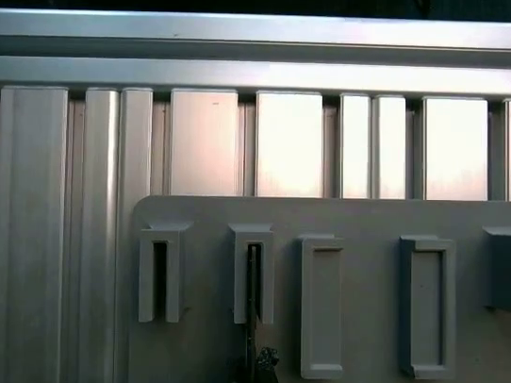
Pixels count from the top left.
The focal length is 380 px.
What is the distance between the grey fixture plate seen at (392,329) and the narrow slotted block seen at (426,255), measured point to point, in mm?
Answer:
37 millimetres
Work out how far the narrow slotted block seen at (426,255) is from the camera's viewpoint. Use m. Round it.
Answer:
0.16 metres
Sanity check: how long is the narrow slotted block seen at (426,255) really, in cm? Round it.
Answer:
6 centimetres
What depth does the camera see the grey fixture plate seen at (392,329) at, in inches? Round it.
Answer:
7 inches
